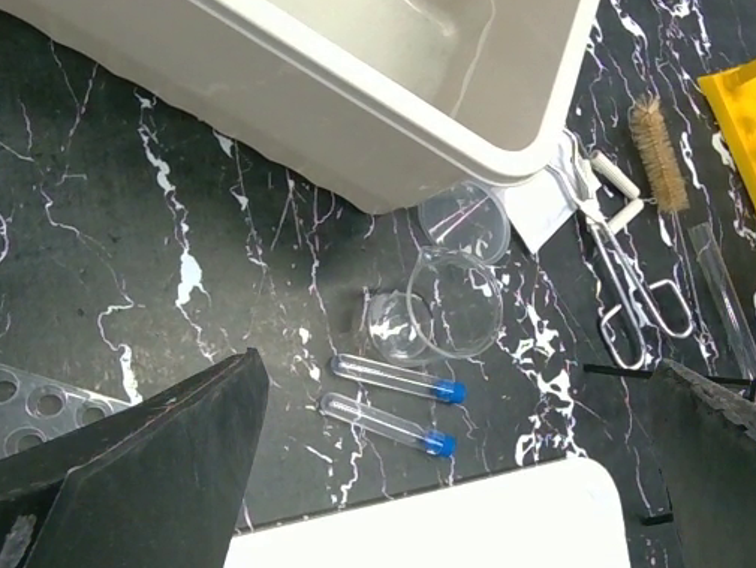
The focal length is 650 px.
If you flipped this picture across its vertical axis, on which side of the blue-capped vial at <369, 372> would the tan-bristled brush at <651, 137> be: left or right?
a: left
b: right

a: left

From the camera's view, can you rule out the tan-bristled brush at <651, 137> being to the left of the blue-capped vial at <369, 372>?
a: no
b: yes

b: yes

